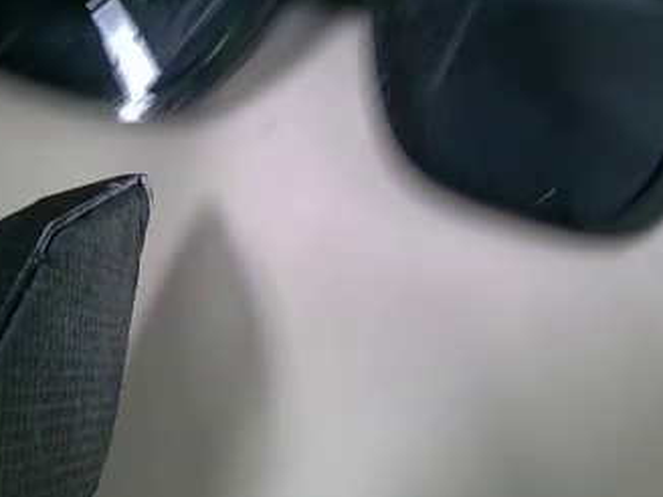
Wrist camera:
point <364, 348> range from camera: 11 cm.
measured depth of point <69, 91>: 12 cm.
distant one of point <172, 17>, point <53, 386>: Point <172, 17>.
